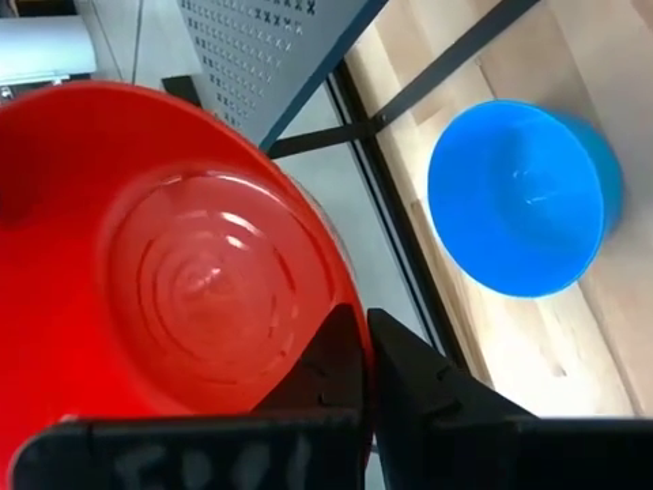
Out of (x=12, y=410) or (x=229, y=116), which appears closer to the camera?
(x=12, y=410)

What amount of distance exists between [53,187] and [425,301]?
330mm

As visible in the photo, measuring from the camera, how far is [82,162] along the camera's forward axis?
121 mm

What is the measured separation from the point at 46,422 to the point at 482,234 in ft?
0.884

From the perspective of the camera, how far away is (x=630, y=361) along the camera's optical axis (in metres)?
0.270

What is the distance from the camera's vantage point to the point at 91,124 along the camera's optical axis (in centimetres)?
11.0

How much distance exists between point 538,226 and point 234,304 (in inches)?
9.14

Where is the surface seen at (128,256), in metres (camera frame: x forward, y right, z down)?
(0.140, -0.063, 0.004)

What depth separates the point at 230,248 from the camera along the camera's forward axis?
13.6 cm

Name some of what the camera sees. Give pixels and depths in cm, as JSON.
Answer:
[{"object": "blue bowl", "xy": [517, 198], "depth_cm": 30.0}, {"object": "red bowl", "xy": [134, 257], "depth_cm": 14.0}]

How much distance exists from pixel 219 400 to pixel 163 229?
58 mm

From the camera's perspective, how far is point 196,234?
0.136 metres

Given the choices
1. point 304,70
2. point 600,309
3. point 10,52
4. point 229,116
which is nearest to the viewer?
point 304,70

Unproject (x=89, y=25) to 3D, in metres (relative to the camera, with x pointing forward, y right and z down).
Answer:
(5.205, -2.814, -2.604)

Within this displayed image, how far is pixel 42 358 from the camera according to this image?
0.135 meters

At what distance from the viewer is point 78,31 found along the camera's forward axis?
4.991m

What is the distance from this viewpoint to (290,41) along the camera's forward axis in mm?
235

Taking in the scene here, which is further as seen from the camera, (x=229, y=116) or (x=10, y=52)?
(x=10, y=52)
